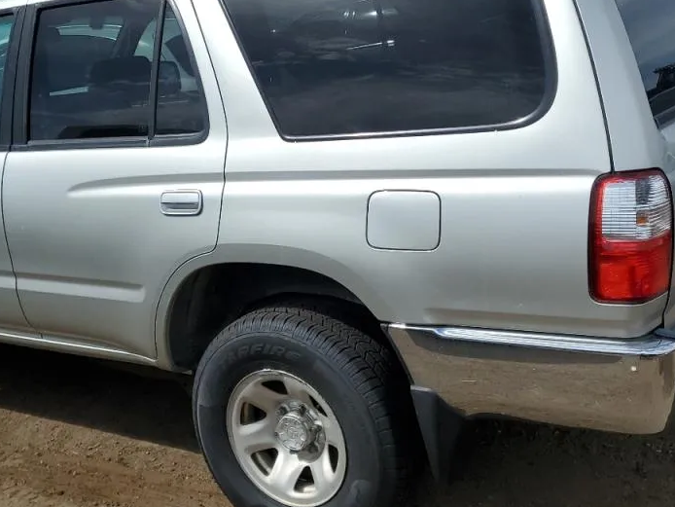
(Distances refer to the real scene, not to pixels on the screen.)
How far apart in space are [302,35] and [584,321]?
1226mm

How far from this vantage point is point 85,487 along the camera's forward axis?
3.80 meters

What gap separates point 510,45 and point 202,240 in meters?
1.15

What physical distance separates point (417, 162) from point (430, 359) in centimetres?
58

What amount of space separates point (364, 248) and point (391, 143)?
31 centimetres

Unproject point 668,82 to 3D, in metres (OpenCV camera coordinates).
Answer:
(0.97, -0.51, 2.95)

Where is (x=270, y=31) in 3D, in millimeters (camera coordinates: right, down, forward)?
(-215, -712, 3102)

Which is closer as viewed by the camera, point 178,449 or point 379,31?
point 379,31

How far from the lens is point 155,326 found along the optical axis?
3389 mm

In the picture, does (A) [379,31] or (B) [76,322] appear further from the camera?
(B) [76,322]

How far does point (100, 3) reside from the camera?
352cm

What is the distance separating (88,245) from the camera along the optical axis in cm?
344

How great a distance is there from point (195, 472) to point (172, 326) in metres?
0.79

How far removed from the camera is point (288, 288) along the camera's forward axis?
320 centimetres

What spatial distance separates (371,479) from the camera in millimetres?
3015

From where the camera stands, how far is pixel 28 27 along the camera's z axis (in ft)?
12.1

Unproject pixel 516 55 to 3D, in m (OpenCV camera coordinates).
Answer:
(0.49, -0.54, 2.70)

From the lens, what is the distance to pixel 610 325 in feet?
8.58

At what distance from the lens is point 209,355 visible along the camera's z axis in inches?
127

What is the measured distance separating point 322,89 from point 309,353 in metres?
0.82

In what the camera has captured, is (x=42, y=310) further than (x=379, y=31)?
Yes
